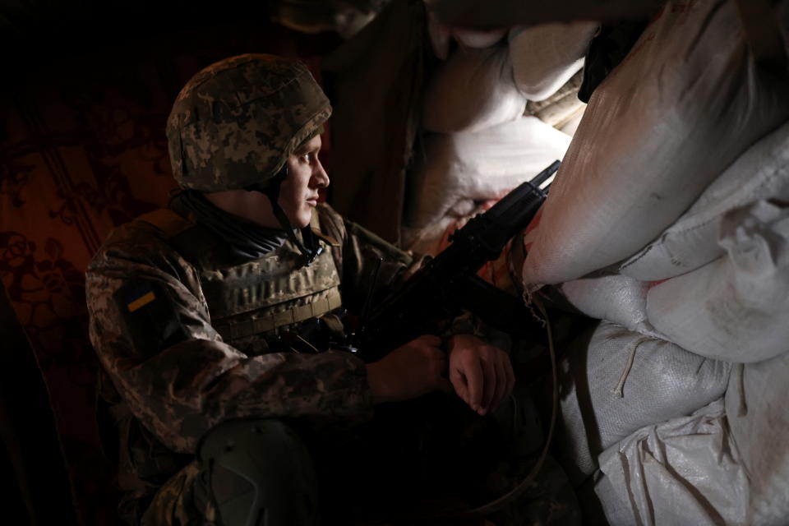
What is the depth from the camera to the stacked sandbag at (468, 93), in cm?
135.4
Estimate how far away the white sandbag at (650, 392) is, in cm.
93.7
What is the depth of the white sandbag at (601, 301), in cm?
93.6
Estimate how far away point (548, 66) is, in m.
1.092
